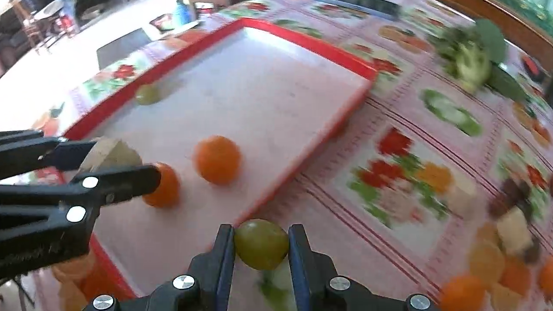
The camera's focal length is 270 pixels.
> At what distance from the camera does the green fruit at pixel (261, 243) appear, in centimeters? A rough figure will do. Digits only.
11
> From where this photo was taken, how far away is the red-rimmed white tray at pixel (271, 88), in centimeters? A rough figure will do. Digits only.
27
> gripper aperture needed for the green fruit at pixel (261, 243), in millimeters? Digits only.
25
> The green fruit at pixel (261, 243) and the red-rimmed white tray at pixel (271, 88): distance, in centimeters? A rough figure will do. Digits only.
20
